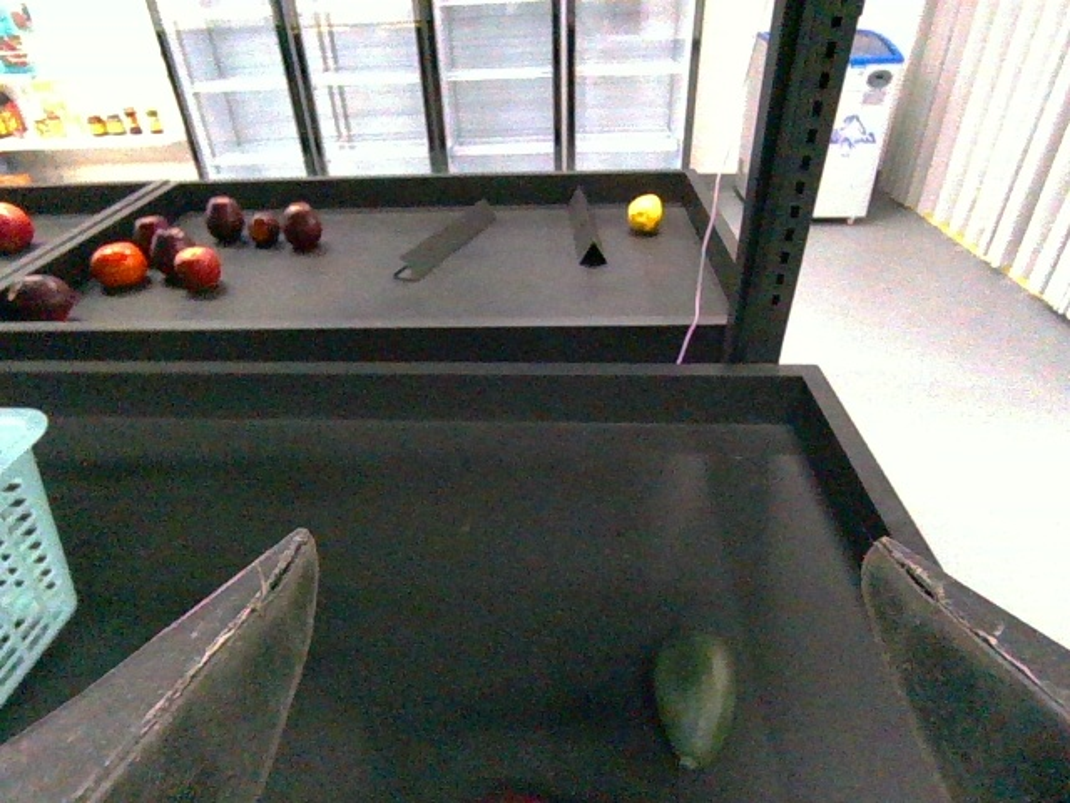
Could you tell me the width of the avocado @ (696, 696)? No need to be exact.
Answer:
~6 cm.
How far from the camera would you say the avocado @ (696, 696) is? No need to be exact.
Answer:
~46 cm.
